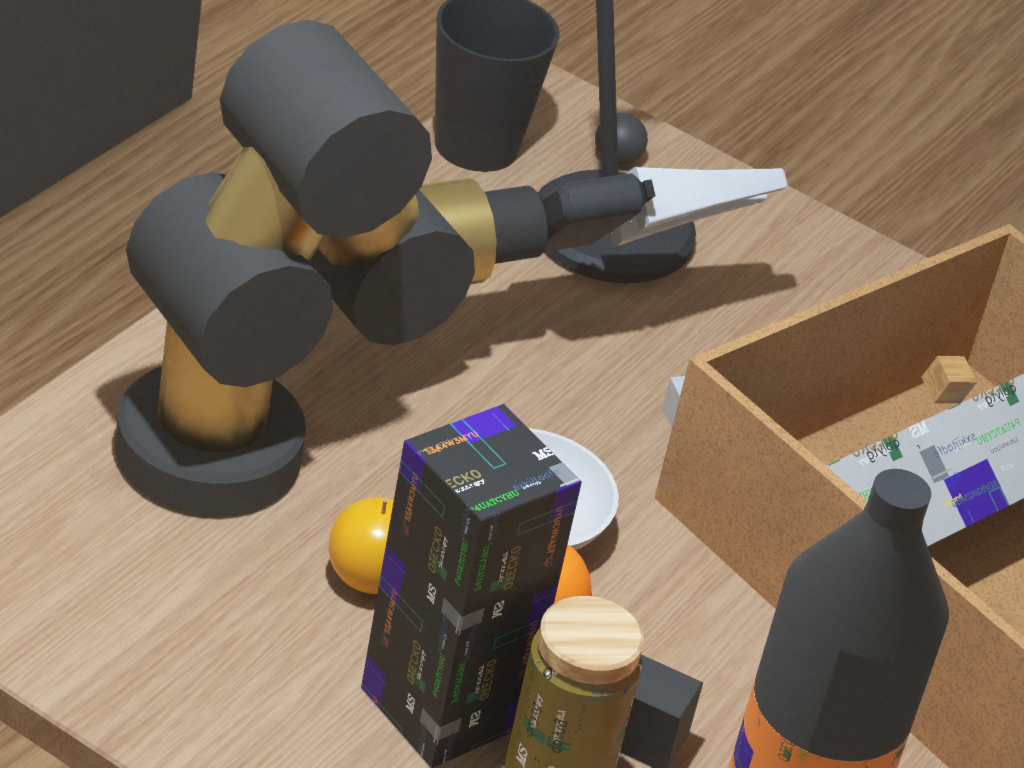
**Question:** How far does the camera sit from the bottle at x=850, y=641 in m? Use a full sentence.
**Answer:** The photo places the bottle at x=850, y=641 at a depth of 1.50 meters.

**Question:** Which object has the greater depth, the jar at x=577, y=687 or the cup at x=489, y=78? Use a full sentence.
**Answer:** Ranking the jar at x=577, y=687 and the cup at x=489, y=78 by depth, the farther comes out as the cup.

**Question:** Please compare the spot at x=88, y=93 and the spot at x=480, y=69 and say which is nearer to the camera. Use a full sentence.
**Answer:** Weighing the spot at x=88, y=93 against the spot at x=480, y=69 for camera distance, the nearer is the spot at x=480, y=69.

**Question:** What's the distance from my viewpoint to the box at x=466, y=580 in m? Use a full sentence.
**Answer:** The camera's distance to the box at x=466, y=580 comes out to 1.62 meters.

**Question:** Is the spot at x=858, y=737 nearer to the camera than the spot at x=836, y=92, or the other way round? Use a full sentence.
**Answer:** From the camera's viewpoint, the closer of the spot at x=836, y=92 and the spot at x=858, y=737 is the spot at x=858, y=737.

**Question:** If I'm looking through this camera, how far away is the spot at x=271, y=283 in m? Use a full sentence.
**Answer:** From where the picture was taken, the spot at x=271, y=283 is about 1.74 meters away.

